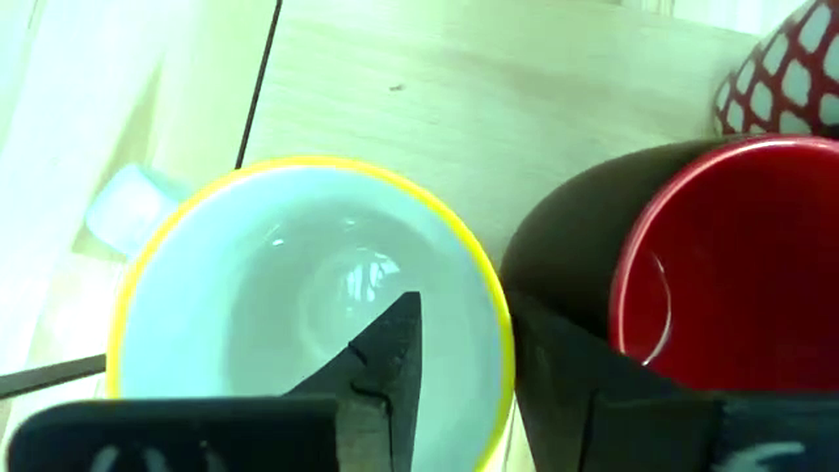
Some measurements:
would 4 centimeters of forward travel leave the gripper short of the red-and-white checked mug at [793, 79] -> Yes.
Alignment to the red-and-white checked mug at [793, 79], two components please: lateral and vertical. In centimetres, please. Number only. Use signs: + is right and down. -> 12.8, -5.6
